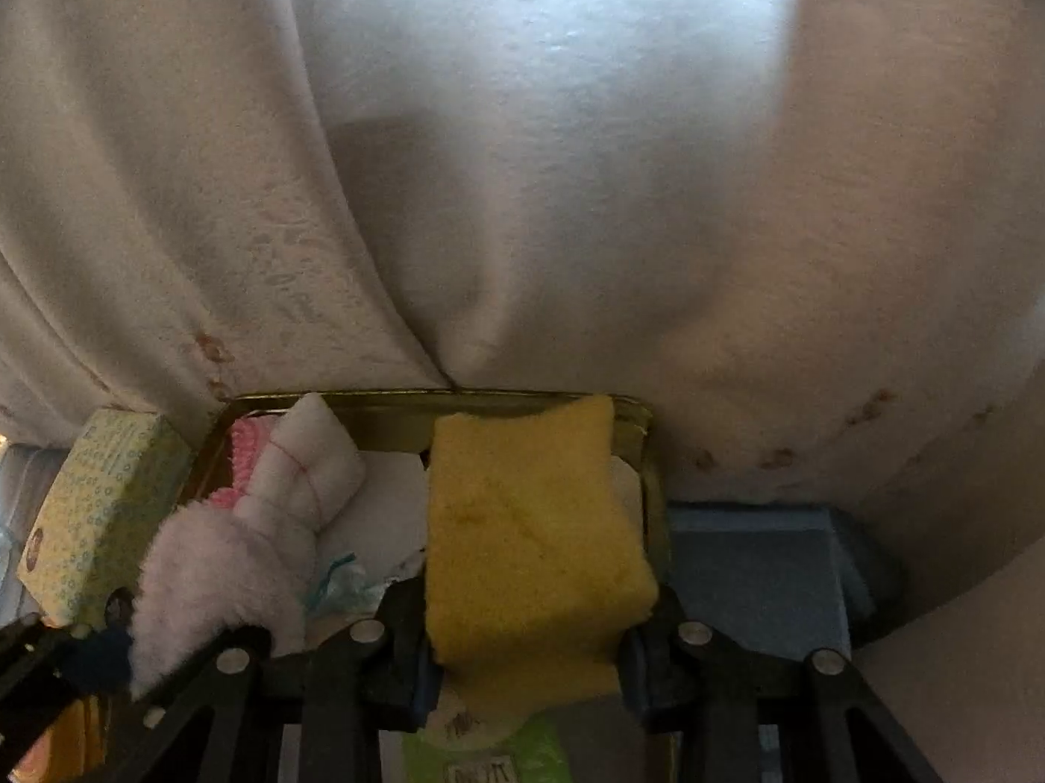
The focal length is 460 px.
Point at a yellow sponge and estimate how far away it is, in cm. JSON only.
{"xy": [529, 539], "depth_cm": 8.0}
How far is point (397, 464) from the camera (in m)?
0.214
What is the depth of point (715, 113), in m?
0.081
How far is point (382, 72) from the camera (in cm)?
7.9
